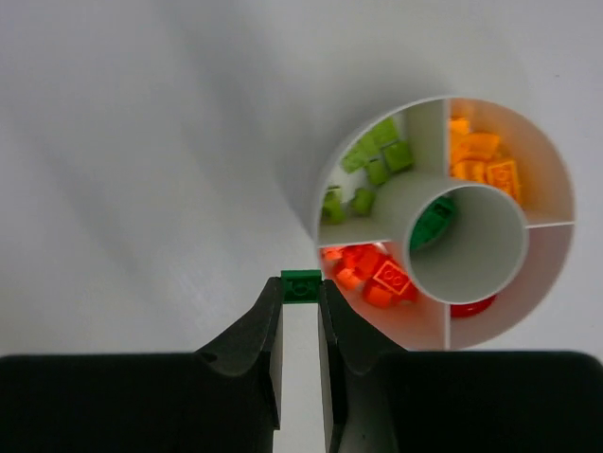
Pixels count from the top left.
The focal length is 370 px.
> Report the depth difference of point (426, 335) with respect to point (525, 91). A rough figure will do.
-4cm.
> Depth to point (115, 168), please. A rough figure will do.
29cm.
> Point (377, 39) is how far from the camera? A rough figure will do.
27cm.
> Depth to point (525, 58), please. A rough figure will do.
27cm.
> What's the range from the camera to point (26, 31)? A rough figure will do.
27cm.
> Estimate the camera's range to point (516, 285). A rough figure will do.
24cm.
